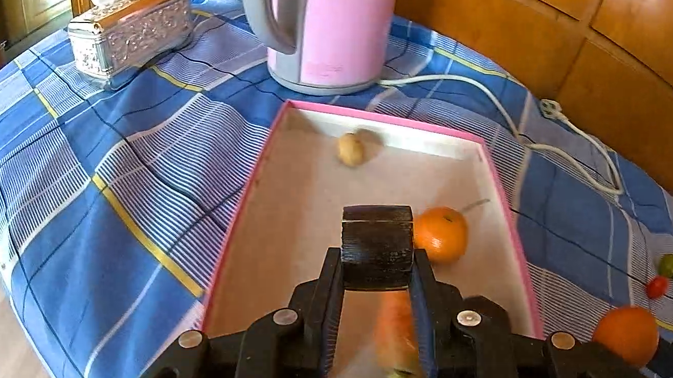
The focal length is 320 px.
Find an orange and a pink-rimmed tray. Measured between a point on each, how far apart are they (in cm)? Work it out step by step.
Orange: at (441, 234), depth ≈ 19.3 cm
Pink-rimmed tray: at (499, 194), depth ≈ 23.3 cm
Gap across the image ≈ 6.0 cm
Depth gap = 23.3 - 19.3 = 4.0 cm
Distance = sqrt(gap across the image^2 + depth gap^2) = sqrt(6.0^2 + 4.0^2) = 7.2 cm
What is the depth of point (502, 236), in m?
0.217
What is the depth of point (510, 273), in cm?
19.5
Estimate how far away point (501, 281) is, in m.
0.201
